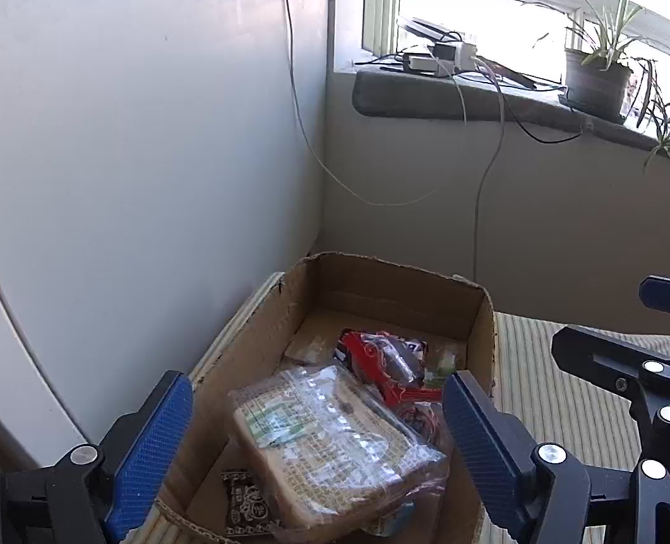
### The spot at pixel x=485, y=243 — depth? Use a full sentence.
The image puts the spot at pixel x=485, y=243 at a depth of 27.6 in.

### From the spot at pixel x=574, y=177, how far is the spot at pixel x=485, y=243? Use a full sentence.
The segment joining the spot at pixel x=574, y=177 and the spot at pixel x=485, y=243 has a length of 8.6 in.

### depth from camera for the spot at pixel x=299, y=361
Use a full sentence.
The depth of the spot at pixel x=299, y=361 is 12.5 in.

### How far into the scene is the spot at pixel x=613, y=162, counting from the camera? Use a full sentence.
The camera sees the spot at pixel x=613, y=162 at a depth of 22.0 in.

### Estimate depth: the spot at pixel x=574, y=177. Use a full sentence.
The image puts the spot at pixel x=574, y=177 at a depth of 23.4 in.

### What is the distance between the camera and the spot at pixel x=193, y=94? Use a full sentence.
In this image, the depth of the spot at pixel x=193, y=94 is roughly 10.6 in.

